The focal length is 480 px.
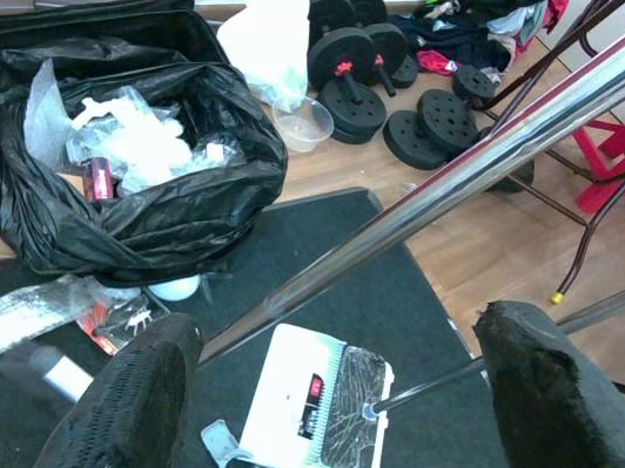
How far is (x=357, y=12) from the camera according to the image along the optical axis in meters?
1.484

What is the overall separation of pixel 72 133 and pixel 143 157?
128 millimetres

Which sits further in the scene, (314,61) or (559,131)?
(314,61)

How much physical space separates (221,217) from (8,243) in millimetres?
349

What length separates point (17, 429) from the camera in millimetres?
720

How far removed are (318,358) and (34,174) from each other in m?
0.594

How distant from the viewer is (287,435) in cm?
84.4

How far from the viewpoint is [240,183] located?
0.899 metres

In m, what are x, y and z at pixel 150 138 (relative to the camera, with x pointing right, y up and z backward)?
(-0.295, 0.174, -0.875)

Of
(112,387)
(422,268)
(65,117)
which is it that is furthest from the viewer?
(422,268)

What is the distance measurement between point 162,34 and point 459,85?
1.111 metres

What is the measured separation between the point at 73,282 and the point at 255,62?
73.2 cm

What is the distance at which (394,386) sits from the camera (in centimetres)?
100.6

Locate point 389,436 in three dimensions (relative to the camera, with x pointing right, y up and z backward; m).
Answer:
(0.155, -0.410, -0.944)

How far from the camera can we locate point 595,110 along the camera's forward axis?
0.168 meters

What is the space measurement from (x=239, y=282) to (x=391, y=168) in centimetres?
62.9

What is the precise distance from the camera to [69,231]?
67.9 cm

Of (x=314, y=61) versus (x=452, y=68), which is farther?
(x=452, y=68)

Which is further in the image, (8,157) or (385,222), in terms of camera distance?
(8,157)

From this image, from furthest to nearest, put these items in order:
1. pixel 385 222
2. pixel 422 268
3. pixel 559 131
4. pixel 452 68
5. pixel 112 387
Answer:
1. pixel 452 68
2. pixel 422 268
3. pixel 385 222
4. pixel 559 131
5. pixel 112 387

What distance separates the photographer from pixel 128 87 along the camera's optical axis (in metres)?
0.865

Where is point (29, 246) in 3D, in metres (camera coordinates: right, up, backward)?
(-0.403, -0.018, -0.676)

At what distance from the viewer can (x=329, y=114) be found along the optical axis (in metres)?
1.329
